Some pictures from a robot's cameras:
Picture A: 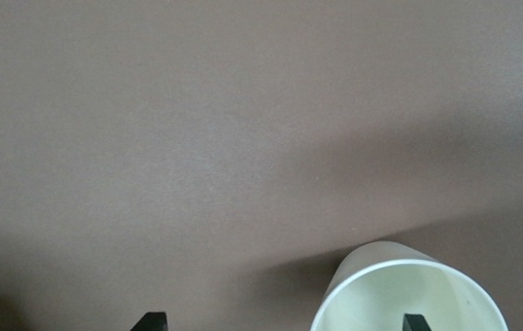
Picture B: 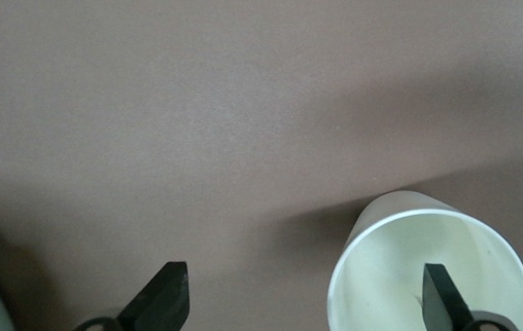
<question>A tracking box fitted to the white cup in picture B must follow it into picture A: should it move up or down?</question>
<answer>down</answer>
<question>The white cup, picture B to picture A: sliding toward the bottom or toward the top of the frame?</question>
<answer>toward the bottom</answer>
